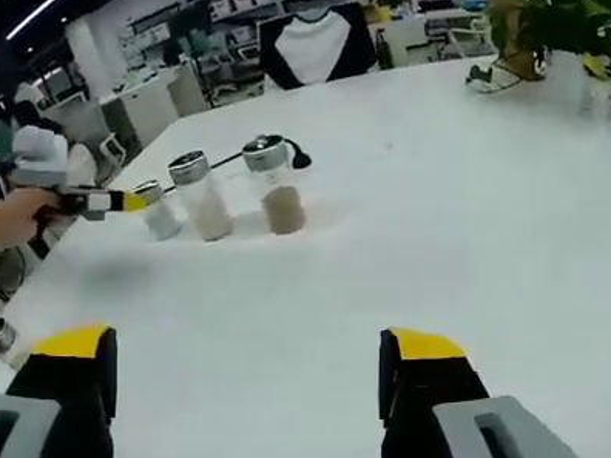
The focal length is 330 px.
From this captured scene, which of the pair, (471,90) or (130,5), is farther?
(130,5)

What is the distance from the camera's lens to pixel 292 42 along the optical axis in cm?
109.0

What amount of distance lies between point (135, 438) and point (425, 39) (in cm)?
455.8

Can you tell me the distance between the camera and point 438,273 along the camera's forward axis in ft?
1.06

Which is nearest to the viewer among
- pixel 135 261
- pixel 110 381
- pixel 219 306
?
pixel 110 381

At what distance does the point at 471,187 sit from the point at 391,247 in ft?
0.53

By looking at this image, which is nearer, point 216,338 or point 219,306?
point 216,338

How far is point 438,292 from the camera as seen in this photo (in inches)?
11.96

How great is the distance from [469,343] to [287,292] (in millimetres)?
199

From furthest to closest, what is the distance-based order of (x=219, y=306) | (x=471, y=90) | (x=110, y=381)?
1. (x=471, y=90)
2. (x=219, y=306)
3. (x=110, y=381)

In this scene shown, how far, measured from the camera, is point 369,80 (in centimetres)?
93.1

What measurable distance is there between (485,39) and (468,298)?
7.881 feet

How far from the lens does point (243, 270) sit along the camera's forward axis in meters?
0.40

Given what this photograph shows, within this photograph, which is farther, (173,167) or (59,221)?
(173,167)

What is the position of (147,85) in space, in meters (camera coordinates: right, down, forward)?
(-1.658, -1.520, 2.912)

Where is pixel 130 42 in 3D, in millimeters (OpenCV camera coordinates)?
(-2997, -3264, 4391)

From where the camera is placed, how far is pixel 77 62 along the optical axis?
4.29 meters

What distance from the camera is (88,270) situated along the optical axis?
0.46m

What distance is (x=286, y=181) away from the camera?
1.320ft

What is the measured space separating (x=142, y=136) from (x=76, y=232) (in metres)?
2.99

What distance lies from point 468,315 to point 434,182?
0.750 feet

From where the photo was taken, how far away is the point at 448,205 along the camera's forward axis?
0.40m

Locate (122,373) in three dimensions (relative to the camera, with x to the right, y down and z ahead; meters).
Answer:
(-0.190, 0.168, 0.291)
